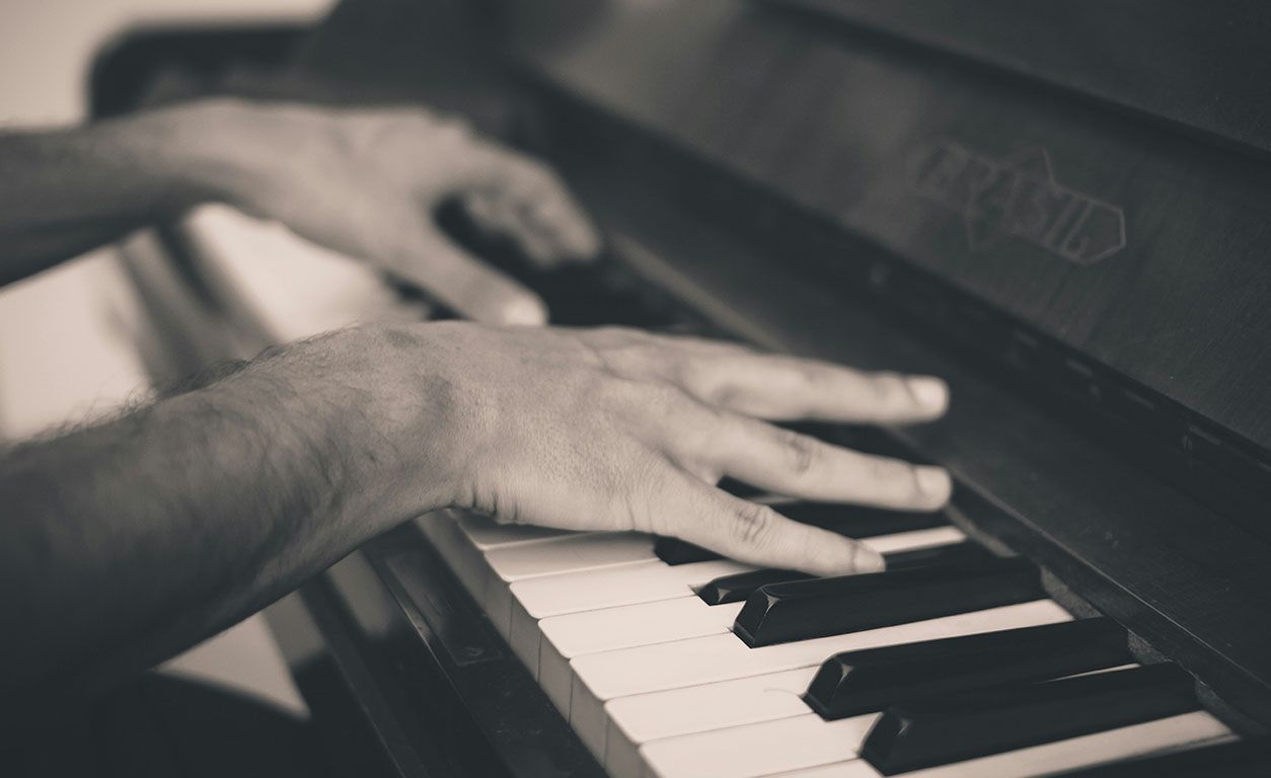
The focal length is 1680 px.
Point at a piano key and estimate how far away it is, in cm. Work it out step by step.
Pixel: (751, 662)
Edges: (572, 692), (1060, 608)
Size in pixels = sqrt((1060 - 572)^2 + (692 - 608)^2) = 495 px
Actual size: about 13.7 cm
Distance = focal length * actual size / size in pixels = 1680 * 13.7 / 495 = 46.5 cm
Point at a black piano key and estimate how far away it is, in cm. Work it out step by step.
Pixel: (964, 664)
Edges: (809, 689), (1126, 638)
Size in pixels = sqrt((1126 - 809)^2 + (689 - 638)^2) = 321 px
Actual size: about 8.9 cm
Distance = focal length * actual size / size in pixels = 1680 * 8.9 / 321 = 46.6 cm
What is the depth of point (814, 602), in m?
0.481
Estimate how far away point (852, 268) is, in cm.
66.1
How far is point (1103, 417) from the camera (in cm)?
54.2
